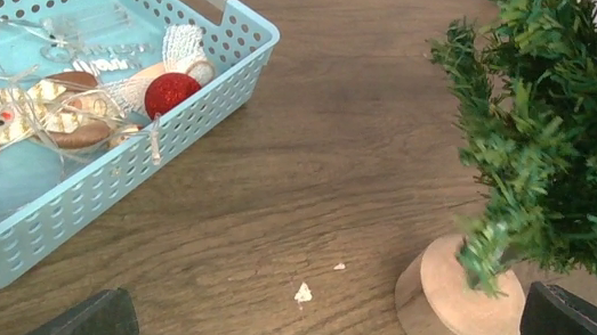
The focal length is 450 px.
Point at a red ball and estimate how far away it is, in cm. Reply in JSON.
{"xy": [169, 89], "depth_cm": 35.5}
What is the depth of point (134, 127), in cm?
35.6
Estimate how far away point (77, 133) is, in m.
0.350
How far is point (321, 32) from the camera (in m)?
0.587
